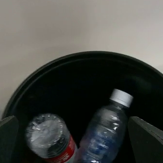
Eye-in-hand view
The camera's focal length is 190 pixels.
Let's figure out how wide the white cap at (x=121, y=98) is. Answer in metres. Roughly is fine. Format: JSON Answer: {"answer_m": 0.02}
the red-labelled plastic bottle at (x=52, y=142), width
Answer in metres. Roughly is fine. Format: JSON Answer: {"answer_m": 0.06}
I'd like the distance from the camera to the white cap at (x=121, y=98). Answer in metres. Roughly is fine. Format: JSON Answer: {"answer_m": 0.32}
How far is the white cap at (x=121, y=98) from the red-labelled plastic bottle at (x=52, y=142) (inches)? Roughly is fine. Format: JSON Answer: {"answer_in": 5}
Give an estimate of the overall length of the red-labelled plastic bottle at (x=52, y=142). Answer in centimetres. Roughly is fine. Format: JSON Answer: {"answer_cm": 9}
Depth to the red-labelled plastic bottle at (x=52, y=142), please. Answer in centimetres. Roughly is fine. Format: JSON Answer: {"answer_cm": 28}
